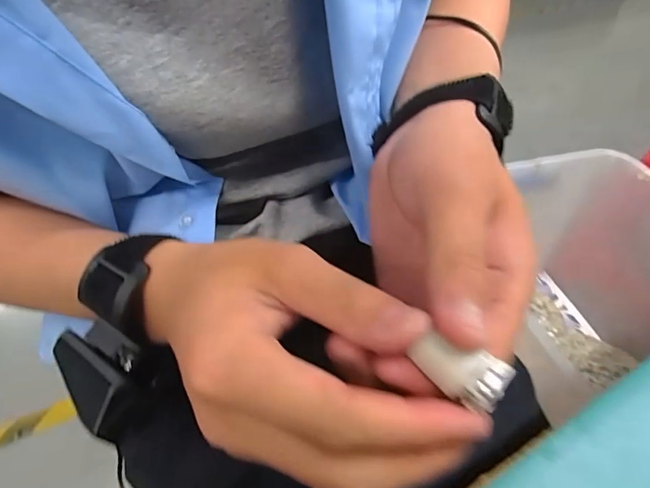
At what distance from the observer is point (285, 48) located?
214 mm

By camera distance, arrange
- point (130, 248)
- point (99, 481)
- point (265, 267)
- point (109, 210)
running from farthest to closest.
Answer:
point (99, 481), point (109, 210), point (130, 248), point (265, 267)

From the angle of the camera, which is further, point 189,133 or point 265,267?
point 189,133

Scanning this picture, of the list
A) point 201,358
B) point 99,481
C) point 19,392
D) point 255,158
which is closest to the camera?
point 201,358

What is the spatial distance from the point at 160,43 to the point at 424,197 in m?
0.143

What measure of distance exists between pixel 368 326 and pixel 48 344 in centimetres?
29.3

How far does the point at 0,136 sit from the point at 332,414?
8.41 inches

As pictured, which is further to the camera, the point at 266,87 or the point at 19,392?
the point at 19,392

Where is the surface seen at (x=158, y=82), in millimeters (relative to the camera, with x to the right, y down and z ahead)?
(-79, -76, 198)

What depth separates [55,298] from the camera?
258 millimetres

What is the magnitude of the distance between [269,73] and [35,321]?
1.043 m

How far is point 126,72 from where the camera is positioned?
0.618ft

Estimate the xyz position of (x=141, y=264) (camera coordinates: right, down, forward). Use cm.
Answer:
(-8.6, 1.0, 19.5)

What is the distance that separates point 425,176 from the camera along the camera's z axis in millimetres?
157

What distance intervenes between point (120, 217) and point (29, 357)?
887 millimetres

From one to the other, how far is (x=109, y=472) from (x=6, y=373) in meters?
0.343

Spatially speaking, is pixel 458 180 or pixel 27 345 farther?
pixel 27 345

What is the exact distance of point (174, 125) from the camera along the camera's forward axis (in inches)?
8.36

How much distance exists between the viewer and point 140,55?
0.191 meters

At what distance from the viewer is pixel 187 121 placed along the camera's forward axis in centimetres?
21.3

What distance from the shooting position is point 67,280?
26.0 cm

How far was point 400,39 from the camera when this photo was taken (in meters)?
0.230

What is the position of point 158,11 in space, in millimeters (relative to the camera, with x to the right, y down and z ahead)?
(-74, -103, 186)
